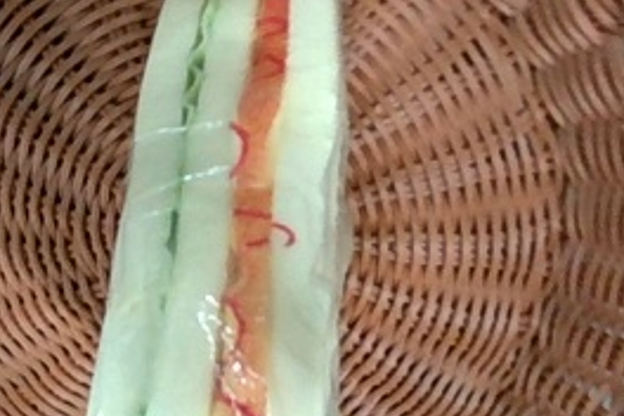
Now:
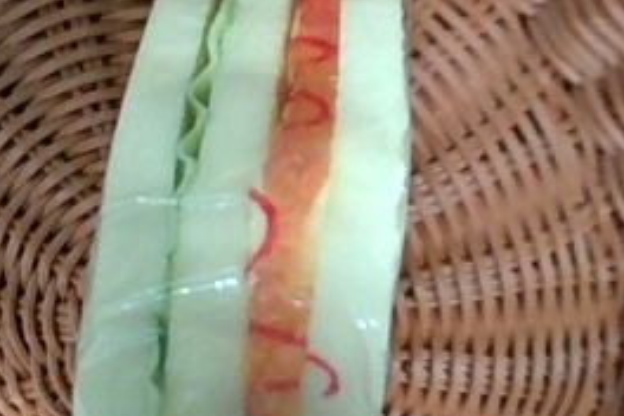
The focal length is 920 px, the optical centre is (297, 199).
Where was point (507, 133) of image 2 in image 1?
[458, 58]
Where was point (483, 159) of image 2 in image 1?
[441, 79]
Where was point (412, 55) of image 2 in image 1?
[374, 5]
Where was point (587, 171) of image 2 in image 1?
[524, 84]
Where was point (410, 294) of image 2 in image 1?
[391, 188]
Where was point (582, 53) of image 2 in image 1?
out of view
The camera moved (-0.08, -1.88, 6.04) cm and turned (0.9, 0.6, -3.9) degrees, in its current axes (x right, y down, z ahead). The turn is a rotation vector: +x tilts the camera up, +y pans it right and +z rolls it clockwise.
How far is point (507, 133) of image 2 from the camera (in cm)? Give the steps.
Match in image 1: (458, 58)
Lens distortion: small
Corrected for the turn = (458, 58) rotated by (-0.9, -0.6, 3.9) degrees = (456, 84)
Parallax in x = 456 − 507 = -51 px
Pixels from centre = 456 − 297 = 159 px
Depth = (focal length × move right − pixels from centre × move ahead) / parallax = (920 × (-0.08) − 159 × 6.04) / (-51) = (-73.6 − 960.36) / (-51) = -1033.96 / (-51) = 20.3 cm
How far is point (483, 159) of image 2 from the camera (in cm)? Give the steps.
Match in image 1: (441, 79)
Lens distortion: small
Corrected for the turn = (441, 79) rotated by (-0.9, -0.6, 3.9) degrees = (438, 104)
Parallax in y = 104 − 159 = -55 px
Pixels from centre = 104 − 199 = -95 px
Depth = (focal length × move down − pixels from centre × move ahead) / parallax = (920 × (-1.88) − (-95) × 6.04) / (-55) = (-1729.6 − (-573.8)) / (-55) = -1155.8 / (-55) = 21.0 cm
